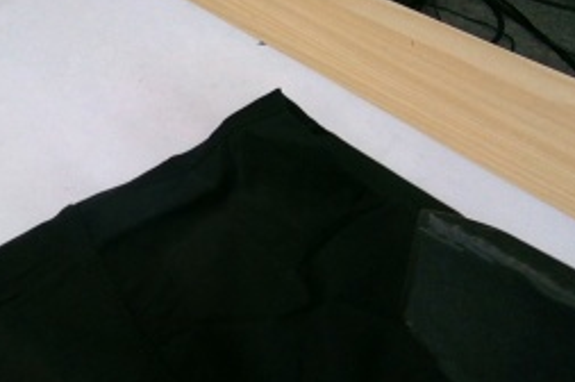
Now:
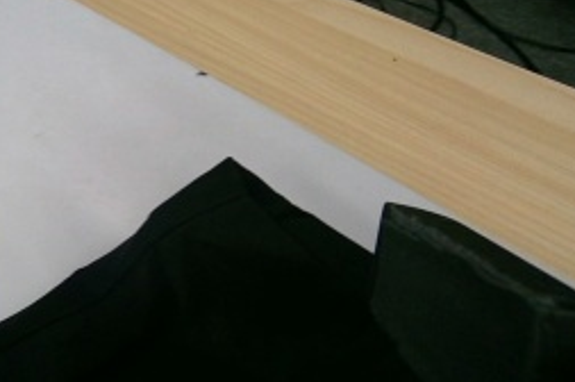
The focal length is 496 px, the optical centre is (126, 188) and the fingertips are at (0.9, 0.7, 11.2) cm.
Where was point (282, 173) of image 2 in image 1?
[318, 110]
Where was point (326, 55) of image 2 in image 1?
[358, 36]
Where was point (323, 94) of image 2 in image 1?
[354, 64]
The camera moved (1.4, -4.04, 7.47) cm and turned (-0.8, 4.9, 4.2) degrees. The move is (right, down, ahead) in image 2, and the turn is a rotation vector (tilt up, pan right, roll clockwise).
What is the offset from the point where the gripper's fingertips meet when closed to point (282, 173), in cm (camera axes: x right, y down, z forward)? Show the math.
Same point in image 1: (318, 110)
Lens distortion: small
With the camera's turn undone = (318, 110) rotated by (0.8, -4.9, -4.2) degrees = (265, 93)
Shift in y = 93 - 173 = -80 px
Pixels from centre = 93 - 188 = -95 px
Depth = (focal length × move down - pixels from centre × move ahead) / shift = (496 × (-4.04) - (-95) × 7.47) / (-80) = (-2003.84 - (-709.65)) / (-80) = -1294.19 / (-80) = 16.2 cm
Right of the camera = (x - centre x) × depth / focal length = (282 - 126) × 16.2 / 496 = 5.1 cm
Down from the camera = (y - centre y) × depth / focal length = (173 - 188) × 16.2 / 496 = -0.5 cm
Offset = (right, down, depth) - fingertips = (5.1, -0.5, 16.2) - (0.9, 0.7, 11.2) = (4.2, -1.2, 5.0) cm
Between the fingers? no
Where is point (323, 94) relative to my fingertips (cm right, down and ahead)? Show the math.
Same point in image 1: (354, 64)
Lens distortion: small
With the camera's turn undone = (354, 64) rotated by (0.8, -4.9, -4.2) degrees = (296, 47)
Shift in y = 47 - 94 = -47 px
Pixels from centre = 47 - 188 = -141 px
Depth = (focal length × move down - pixels from centre × move ahead) / shift = (496 × (-4.04) - (-141) × 7.47) / (-47) = (-2003.84 - (-1053.27)) / (-47) = -950.57 / (-47) = 20.2 cm
Right of the camera = (x - centre x) × depth / focal length = (323 - 126) × 20.2 / 496 = 8.0 cm
Down from the camera = (y - centre y) × depth / focal length = (94 - 188) × 20.2 / 496 = -3.8 cm
Offset = (right, down, depth) - fingertips = (8.0, -3.8, 20.2) - (0.9, 0.7, 11.2) = (7.1, -4.5, 9.0) cm
Between the fingers? no
